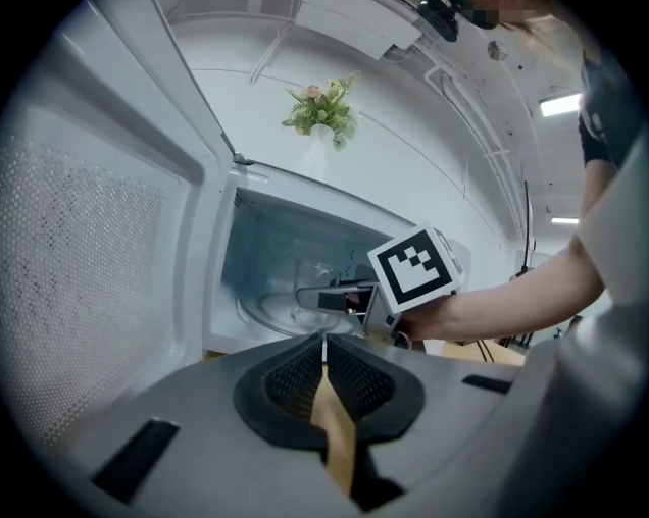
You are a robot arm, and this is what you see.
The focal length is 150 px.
- camera distance: the point at (303, 167) less than the point at (207, 251)?
- no
- Does the point at (412, 134) fall at a range of less than 90 cm from the camera?
- no
- In this photo, does the point at (393, 365) lie less than 3 cm from the point the shot was taken from?
- no
- distance camera the point at (225, 248)
Roughly is fine.
- 16 cm
- distance from camera to the point at (191, 196)? Roughly is fine.
- 9 cm
